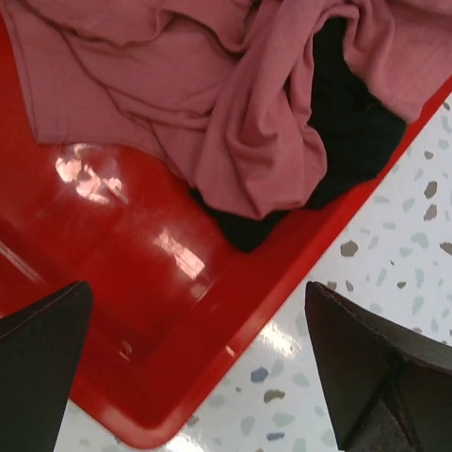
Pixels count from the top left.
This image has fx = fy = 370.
Q: Give the lateral move that would center the gripper on the red tray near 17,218. Tell me briefly.
A: Best guess: 0.129 meters left.
Q: How much does the wrist need to advance for the fingertips to be even with the red tray? Tell me briefly.
A: Still 0.093 meters.
Q: What about the cloth near 180,80, within 0.09 meters of the jaw tips? Yes or no?
A: No.
